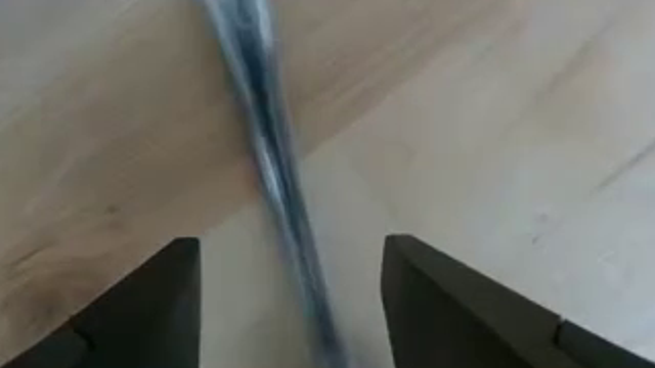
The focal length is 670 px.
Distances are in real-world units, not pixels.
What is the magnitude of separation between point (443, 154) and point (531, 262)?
0.102ft

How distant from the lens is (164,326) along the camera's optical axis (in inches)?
2.90

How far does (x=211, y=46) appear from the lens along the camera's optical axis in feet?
0.383

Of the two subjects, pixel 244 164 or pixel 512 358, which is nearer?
pixel 512 358

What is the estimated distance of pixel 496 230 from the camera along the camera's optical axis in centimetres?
14.0

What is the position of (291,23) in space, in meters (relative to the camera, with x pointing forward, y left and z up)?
(0.120, 0.007, 0.029)

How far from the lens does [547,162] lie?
0.140 meters

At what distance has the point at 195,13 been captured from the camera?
0.115 metres

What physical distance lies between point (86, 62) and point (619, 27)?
0.340 feet

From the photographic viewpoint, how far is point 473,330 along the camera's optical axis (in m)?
0.079

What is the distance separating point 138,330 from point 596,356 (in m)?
0.047

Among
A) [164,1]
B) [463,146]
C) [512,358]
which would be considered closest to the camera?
[512,358]

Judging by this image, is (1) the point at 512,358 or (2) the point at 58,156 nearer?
(1) the point at 512,358

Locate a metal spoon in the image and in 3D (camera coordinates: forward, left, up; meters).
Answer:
(238, 46), at (0.118, 0.016, 0.025)

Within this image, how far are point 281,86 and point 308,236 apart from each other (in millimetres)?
29

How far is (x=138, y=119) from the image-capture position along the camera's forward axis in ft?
0.380

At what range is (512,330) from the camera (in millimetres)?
76

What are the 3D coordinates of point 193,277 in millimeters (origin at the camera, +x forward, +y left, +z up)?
(91, 19, -13)
